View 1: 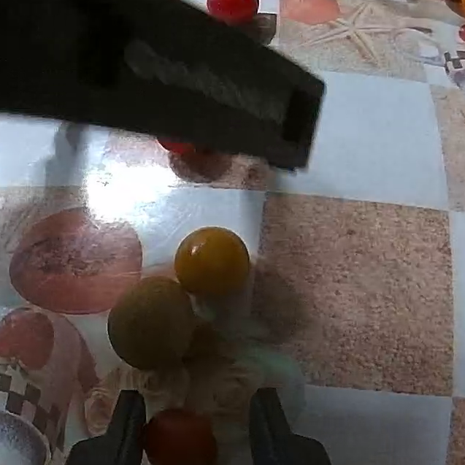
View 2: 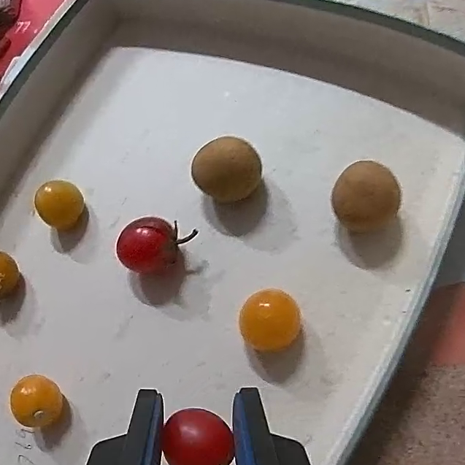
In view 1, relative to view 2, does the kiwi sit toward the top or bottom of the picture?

Bottom

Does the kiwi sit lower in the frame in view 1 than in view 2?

Yes

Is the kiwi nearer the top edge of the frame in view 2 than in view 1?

Yes

